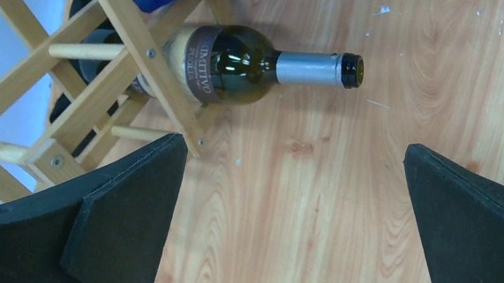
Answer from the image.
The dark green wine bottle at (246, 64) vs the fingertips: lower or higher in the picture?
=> Higher
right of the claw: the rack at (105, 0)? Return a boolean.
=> False
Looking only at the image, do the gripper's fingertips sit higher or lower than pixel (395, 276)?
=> Higher
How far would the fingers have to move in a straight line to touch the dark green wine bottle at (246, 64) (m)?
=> 0.186 m
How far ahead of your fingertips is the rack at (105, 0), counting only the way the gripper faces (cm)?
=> 13.2 cm
